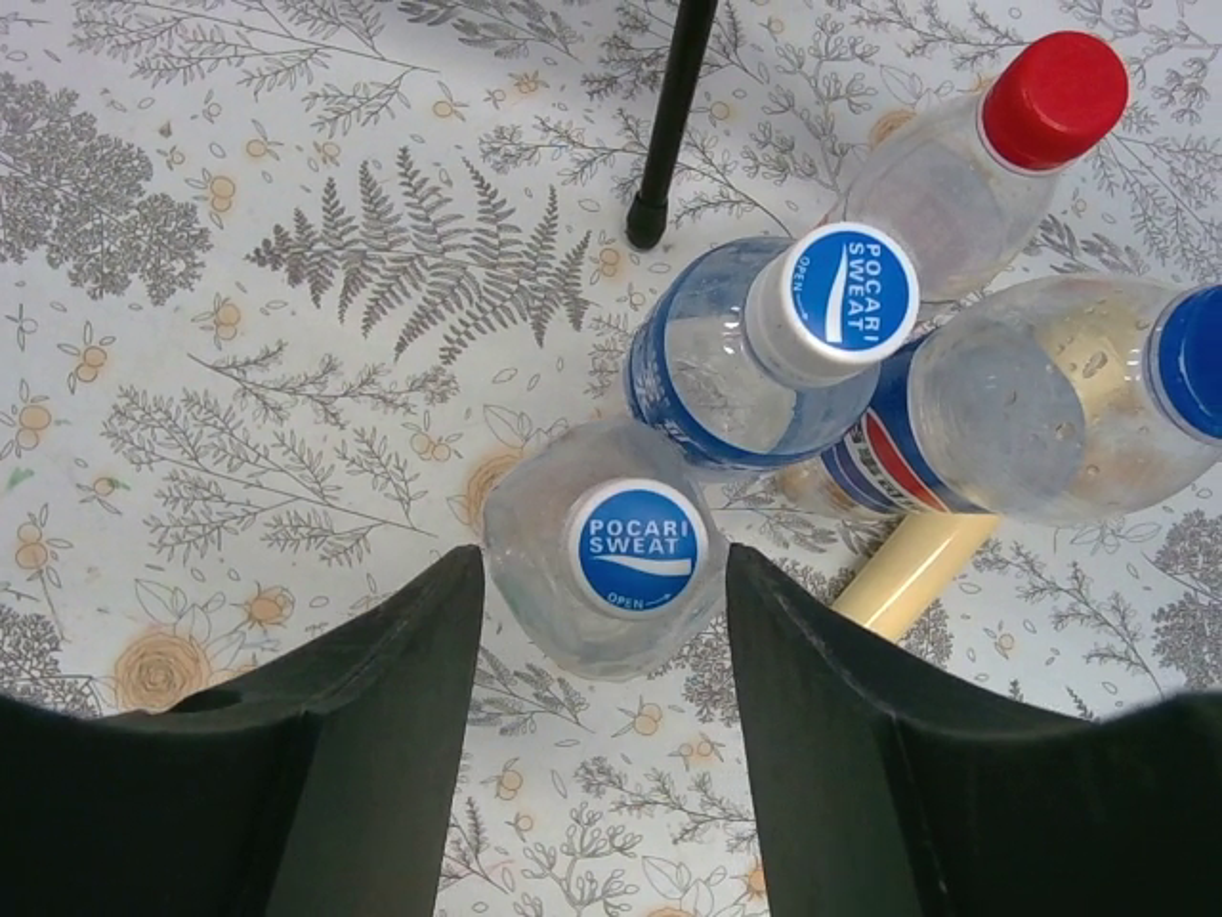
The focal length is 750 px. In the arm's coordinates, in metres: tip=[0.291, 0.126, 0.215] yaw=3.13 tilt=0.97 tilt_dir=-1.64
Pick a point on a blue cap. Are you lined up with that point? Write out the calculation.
Blue cap: at (1190, 339)
Where the gripper would land if lowered straight down: (603, 563)
Offset right in the image ≈ 0.109 m
Offset up in the image ≈ 0.042 m
Image right, in the arm's axes = (cos(yaw), sin(yaw)) = (cos(3.13), sin(3.13)) = (-1.000, 0.012)
Image up, in the arm's axes = (-sin(yaw), cos(yaw)) = (-0.012, -1.000)
Move = offset right * image right + offset up * image up = 0.109 * (-1.000, 0.012) + 0.042 * (-0.012, -1.000) = (-0.110, -0.041) m
New position = tip + move = (0.291, 0.126) + (-0.110, -0.041) = (0.181, 0.085) m
Length of the move = sqrt((-0.110)^2 + (-0.041)^2) = 0.117 m
Lined up (within 0.02 m)? 0.117 >= 0.02, so no
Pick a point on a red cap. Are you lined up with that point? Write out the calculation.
Red cap: at (1058, 100)
Where the gripper would land if lowered straight down: (603, 563)
Offset right in the image ≈ 0.120 m
Offset up in the image ≈ 0.118 m
Image right, in the arm's axes = (cos(yaw), sin(yaw)) = (cos(3.13), sin(3.13)) = (-1.000, 0.012)
Image up, in the arm's axes = (-sin(yaw), cos(yaw)) = (-0.012, -1.000)
Move = offset right * image right + offset up * image up = 0.120 * (-1.000, 0.012) + 0.118 * (-0.012, -1.000) = (-0.121, -0.117) m
New position = tip + move = (0.291, 0.126) + (-0.121, -0.117) = (0.170, 0.009) m
Length of the move = sqrt((-0.121)^2 + (-0.117)^2) = 0.168 m
Lined up (within 0.02 m)? 0.168 >= 0.02, so no
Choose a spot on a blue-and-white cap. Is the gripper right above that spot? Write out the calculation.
Blue-and-white cap: at (638, 535)
Where the gripper would land if lowered straight down: (603, 563)
Offset right in the image ≈ 0.007 m
Offset up in the image ≈ 0.006 m
Image right, in the arm's axes = (cos(yaw), sin(yaw)) = (cos(3.13), sin(3.13)) = (-1.000, 0.012)
Image up, in the arm's axes = (-sin(yaw), cos(yaw)) = (-0.012, -1.000)
Move = offset right * image right + offset up * image up = 0.007 * (-1.000, 0.012) + 0.006 * (-0.012, -1.000) = (-0.007, -0.006) m
New position = tip + move = (0.291, 0.126) + (-0.007, -0.006) = (0.284, 0.120) m
Length of the move = sqrt((-0.007)^2 + (-0.006)^2) = 0.009 m
Lined up (within 0.02 m)? 0.009 < 0.02, so yes
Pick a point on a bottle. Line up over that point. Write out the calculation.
Bottle: at (1062, 402)
Where the gripper would land if lowered straight down: (603, 563)
Offset right in the image ≈ 0.104 m
Offset up in the image ≈ 0.035 m
Image right, in the arm's axes = (cos(yaw), sin(yaw)) = (cos(3.13), sin(3.13)) = (-1.000, 0.012)
Image up, in the arm's axes = (-sin(yaw), cos(yaw)) = (-0.012, -1.000)
Move = offset right * image right + offset up * image up = 0.104 * (-1.000, 0.012) + 0.035 * (-0.012, -1.000) = (-0.104, -0.034) m
New position = tip + move = (0.291, 0.126) + (-0.104, -0.034) = (0.187, 0.092) m
Length of the move = sqrt((-0.104)^2 + (-0.034)^2) = 0.109 m
Lined up before moving (within 0.02 m)? 0.109 >= 0.02, so no
